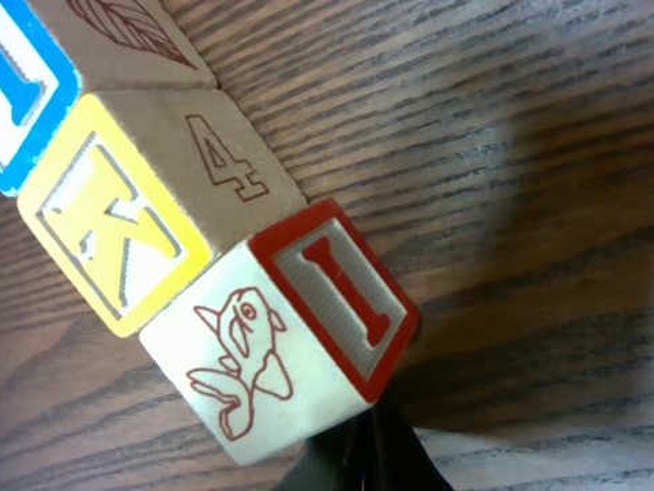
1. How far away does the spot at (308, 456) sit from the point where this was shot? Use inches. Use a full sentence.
Along the camera's viewing axis, the spot at (308, 456) is 2.5 in out.
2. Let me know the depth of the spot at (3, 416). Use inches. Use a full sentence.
The scene depth at the spot at (3, 416) is 6.7 in.
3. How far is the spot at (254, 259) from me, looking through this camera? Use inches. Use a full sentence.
The z-distance from the camera to the spot at (254, 259) is 2.5 in.
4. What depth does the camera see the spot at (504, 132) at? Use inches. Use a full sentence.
The picture puts the spot at (504, 132) at a depth of 2.8 in.
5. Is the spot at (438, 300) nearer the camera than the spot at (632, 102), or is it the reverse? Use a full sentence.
Of the two, the spot at (438, 300) and the spot at (632, 102), the one nearest the camera is the spot at (632, 102).
